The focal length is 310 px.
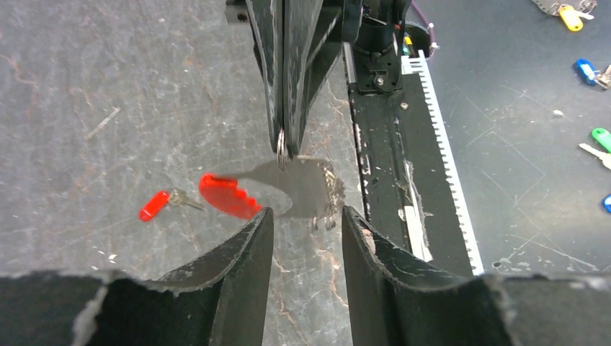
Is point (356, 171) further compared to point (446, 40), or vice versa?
point (446, 40)

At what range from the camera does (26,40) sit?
0.575 metres

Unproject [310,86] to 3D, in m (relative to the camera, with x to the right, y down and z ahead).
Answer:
(0.000, -0.045, 0.161)

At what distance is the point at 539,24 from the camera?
0.525 metres

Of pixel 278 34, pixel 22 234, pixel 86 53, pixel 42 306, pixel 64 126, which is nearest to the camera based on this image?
pixel 42 306

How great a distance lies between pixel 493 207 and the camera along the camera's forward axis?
1.308 ft

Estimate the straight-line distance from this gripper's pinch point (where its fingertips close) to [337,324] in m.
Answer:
0.259

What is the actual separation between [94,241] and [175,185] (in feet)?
0.407

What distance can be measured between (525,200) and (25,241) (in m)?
0.663

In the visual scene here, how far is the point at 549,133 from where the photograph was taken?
17.24 inches

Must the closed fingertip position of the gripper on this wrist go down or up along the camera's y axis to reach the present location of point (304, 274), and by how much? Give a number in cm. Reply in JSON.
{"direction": "down", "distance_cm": 10.4}

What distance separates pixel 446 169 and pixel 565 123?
0.634 ft

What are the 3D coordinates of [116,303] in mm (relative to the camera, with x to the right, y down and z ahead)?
(-21, 14, 33)

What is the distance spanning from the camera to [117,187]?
44.1cm

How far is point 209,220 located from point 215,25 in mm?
369

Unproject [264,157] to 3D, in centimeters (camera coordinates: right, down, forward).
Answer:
(-6.5, -2.3, 44.6)

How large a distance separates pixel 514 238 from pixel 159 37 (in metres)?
0.643

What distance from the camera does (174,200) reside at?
42.7cm

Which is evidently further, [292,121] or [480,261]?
[480,261]

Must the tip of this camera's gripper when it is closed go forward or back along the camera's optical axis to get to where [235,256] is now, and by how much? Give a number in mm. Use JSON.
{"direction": "back", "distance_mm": 62}

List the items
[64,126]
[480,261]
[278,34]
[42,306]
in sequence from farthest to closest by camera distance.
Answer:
[64,126] > [480,261] > [278,34] > [42,306]

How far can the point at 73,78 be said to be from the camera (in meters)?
0.530

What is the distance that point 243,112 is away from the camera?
0.483 meters

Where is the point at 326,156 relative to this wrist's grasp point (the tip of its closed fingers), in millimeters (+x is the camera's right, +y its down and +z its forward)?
(25, -44, 294)

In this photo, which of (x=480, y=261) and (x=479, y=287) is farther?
(x=480, y=261)

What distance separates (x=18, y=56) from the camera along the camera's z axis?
558mm

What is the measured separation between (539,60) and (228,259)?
59.8 cm
